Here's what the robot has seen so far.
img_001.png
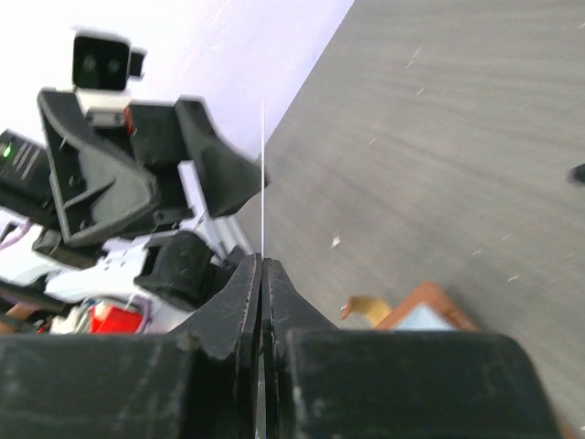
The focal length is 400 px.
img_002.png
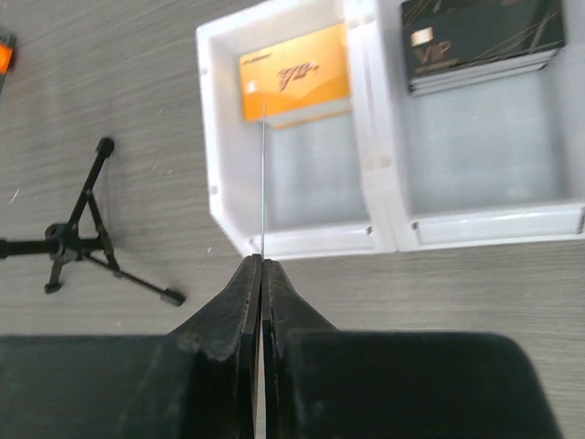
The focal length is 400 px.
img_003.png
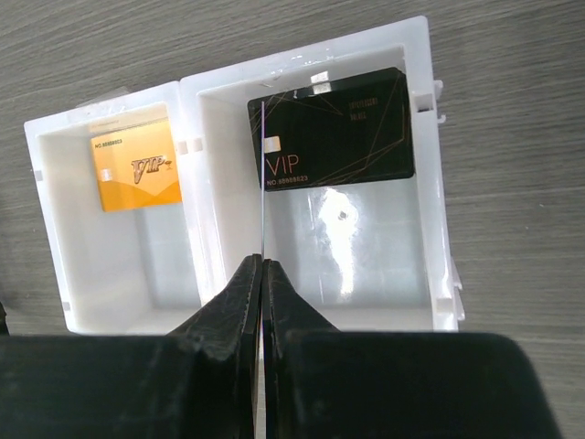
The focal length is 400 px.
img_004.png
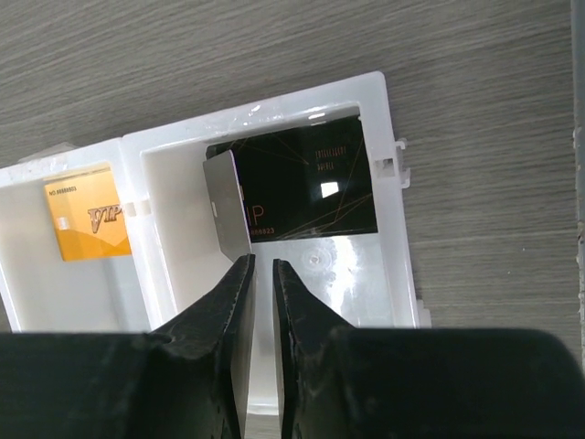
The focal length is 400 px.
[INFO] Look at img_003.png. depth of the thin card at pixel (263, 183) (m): 0.237
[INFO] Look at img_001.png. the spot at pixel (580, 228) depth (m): 0.264
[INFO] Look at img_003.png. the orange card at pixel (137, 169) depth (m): 0.267
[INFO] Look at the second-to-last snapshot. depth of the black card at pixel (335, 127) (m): 0.218
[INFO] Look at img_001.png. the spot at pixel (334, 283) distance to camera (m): 0.424
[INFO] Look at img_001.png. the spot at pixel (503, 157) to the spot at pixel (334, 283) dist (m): 0.198
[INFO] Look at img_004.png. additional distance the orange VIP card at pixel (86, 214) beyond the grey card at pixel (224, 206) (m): 0.033
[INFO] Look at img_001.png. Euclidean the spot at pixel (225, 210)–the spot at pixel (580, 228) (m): 0.234
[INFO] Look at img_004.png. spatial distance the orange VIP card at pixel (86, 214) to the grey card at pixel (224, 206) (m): 0.102
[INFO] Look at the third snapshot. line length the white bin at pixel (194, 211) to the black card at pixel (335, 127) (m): 0.089
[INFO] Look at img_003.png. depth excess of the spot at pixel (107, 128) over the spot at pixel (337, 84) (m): 0.037
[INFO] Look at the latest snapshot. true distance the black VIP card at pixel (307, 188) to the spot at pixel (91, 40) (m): 0.196
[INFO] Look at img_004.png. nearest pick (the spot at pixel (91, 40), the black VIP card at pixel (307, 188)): black VIP card at pixel (307, 188)
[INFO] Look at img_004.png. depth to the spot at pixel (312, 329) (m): 0.079
